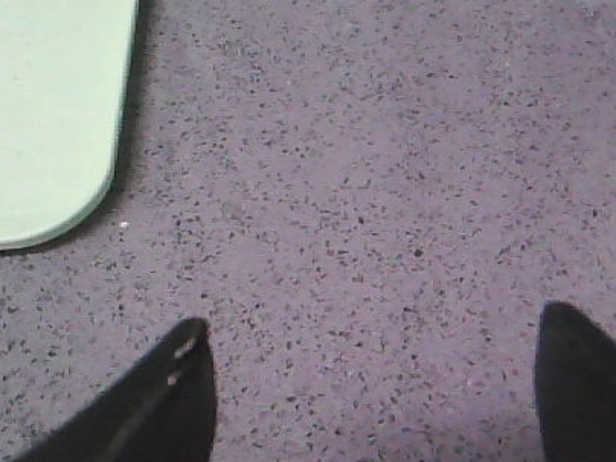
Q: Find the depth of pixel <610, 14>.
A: 35.0 centimeters
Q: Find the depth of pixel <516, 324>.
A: 27.2 centimeters
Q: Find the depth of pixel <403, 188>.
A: 30.7 centimeters
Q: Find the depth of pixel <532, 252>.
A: 28.7 centimeters
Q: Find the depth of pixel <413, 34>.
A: 35.3 centimeters
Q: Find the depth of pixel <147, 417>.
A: 8.8 centimeters
